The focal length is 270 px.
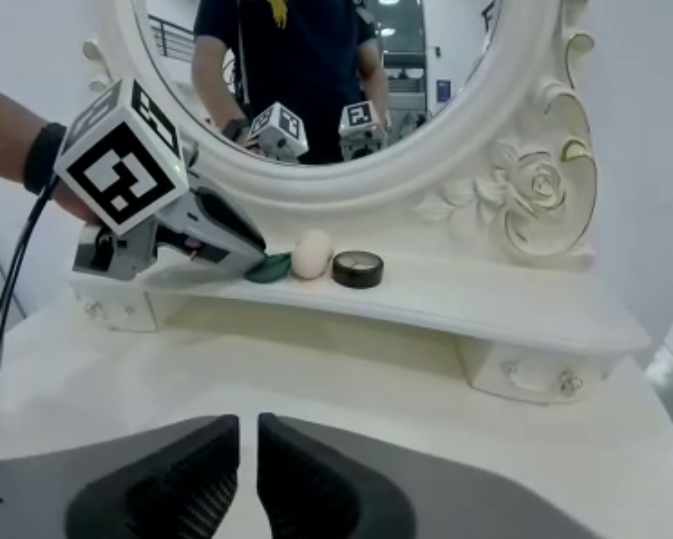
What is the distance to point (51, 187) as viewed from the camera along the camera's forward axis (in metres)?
0.12

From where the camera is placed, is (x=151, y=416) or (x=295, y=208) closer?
(x=151, y=416)

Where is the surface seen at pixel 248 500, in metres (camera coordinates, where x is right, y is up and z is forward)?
(-0.053, -0.172, 0.158)

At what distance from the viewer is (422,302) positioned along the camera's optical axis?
0.820 feet

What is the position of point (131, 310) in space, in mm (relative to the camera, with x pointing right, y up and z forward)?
(-260, -53, 282)

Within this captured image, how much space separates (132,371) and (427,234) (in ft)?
1.25

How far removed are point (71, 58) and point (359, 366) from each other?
63.3 cm

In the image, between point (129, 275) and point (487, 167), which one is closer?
point (129, 275)

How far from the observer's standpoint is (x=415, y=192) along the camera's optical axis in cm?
30.1

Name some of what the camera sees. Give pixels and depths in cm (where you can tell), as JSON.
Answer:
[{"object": "compact", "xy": [355, 272], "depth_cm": 25.9}, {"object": "sponge", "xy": [313, 254], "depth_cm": 26.5}, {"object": "green disc", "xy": [274, 268], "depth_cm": 26.9}, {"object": "shelf", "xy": [514, 312]}]

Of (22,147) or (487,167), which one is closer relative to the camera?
(22,147)

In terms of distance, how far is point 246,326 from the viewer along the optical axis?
340 millimetres

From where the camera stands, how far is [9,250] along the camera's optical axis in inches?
20.05

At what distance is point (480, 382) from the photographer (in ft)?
0.88

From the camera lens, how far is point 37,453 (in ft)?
0.41

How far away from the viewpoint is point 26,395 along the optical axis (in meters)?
0.17

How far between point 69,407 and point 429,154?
1.526ft

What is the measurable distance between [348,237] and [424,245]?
0.295 feet
